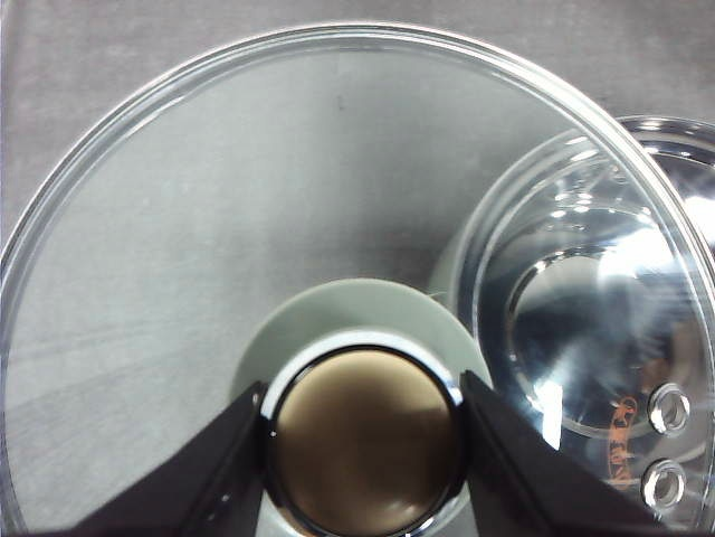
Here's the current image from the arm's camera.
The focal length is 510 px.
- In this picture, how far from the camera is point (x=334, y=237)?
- 43.3cm
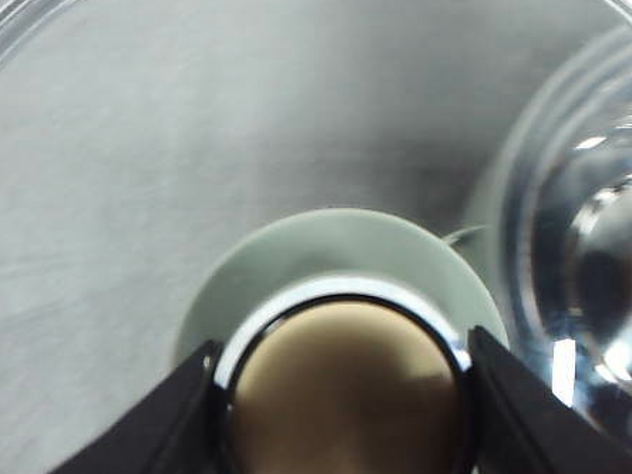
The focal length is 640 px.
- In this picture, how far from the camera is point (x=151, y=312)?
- 43.0cm
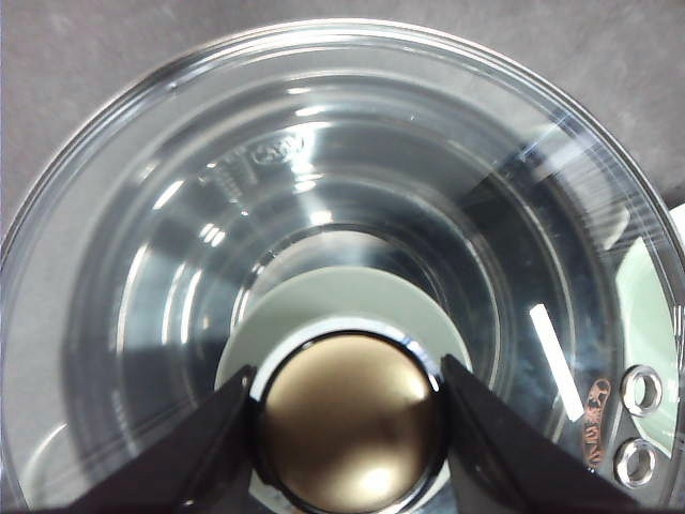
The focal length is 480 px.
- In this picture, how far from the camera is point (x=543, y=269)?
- 22.5cm
